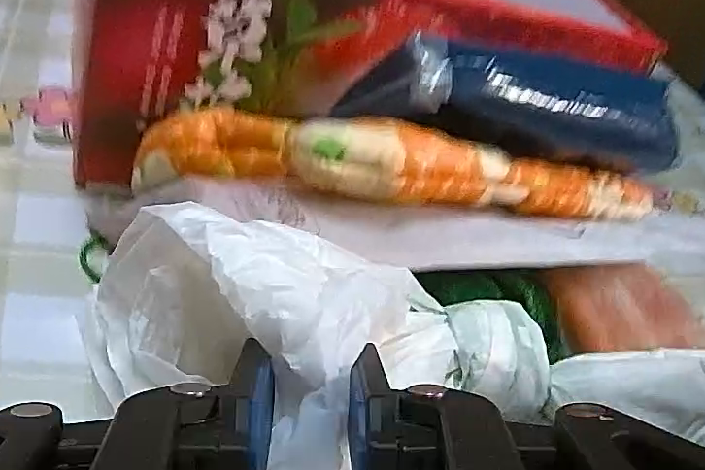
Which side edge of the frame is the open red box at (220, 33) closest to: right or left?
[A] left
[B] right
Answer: A
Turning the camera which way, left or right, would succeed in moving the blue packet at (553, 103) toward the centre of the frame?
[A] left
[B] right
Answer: B
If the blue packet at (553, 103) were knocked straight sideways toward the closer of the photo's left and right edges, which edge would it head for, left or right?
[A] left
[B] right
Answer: B
